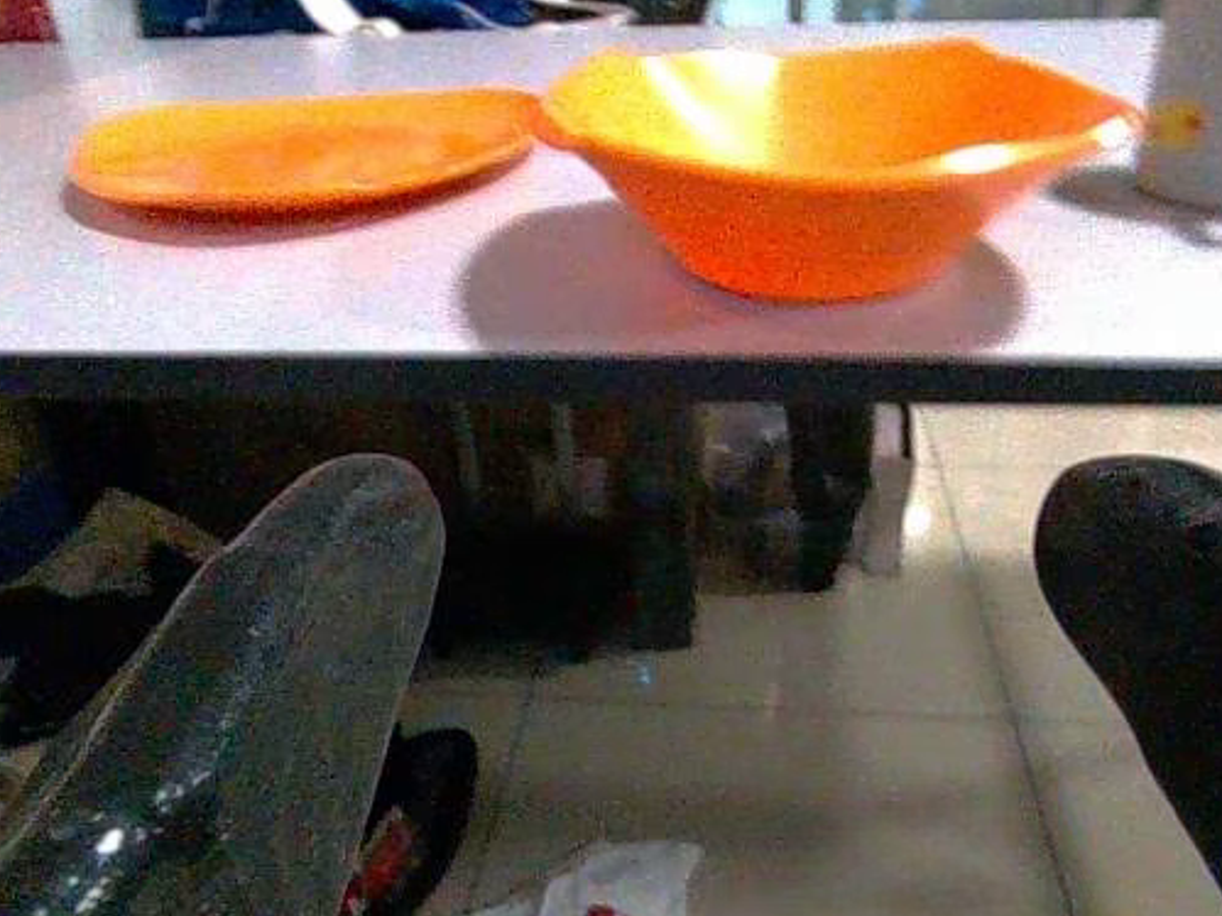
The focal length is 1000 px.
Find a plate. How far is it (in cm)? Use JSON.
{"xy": [282, 153], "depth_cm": 49.3}
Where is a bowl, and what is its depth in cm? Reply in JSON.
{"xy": [804, 216], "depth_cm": 27.3}
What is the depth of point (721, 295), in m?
0.320
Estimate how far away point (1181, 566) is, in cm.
8.0
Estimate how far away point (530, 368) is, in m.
0.286
